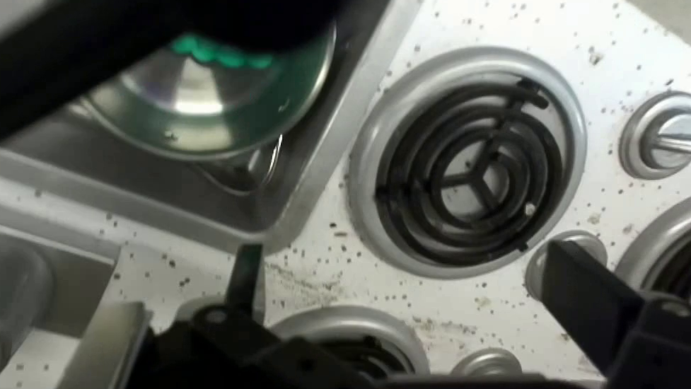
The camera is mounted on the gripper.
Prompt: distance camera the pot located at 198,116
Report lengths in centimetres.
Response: 24.5 cm

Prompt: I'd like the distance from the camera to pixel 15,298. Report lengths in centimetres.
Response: 22.9 cm

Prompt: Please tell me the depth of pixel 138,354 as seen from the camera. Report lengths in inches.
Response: 3.8 in

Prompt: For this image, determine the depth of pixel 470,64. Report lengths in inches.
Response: 10.2 in

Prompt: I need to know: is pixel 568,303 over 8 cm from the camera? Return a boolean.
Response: true

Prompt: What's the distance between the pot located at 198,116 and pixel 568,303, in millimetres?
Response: 178 mm

